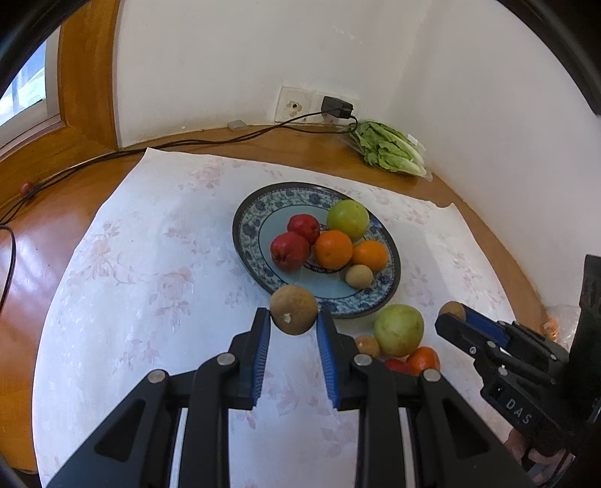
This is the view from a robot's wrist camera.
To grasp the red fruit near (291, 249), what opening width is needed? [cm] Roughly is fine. Maybe 3 cm.
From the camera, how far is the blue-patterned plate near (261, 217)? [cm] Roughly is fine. 23 cm from the camera.
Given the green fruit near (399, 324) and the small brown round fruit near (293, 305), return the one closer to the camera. The small brown round fruit sits closer.
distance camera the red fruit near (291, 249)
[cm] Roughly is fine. Around 19 cm.
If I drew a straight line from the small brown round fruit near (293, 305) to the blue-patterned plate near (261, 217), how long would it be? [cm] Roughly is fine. Approximately 14 cm.
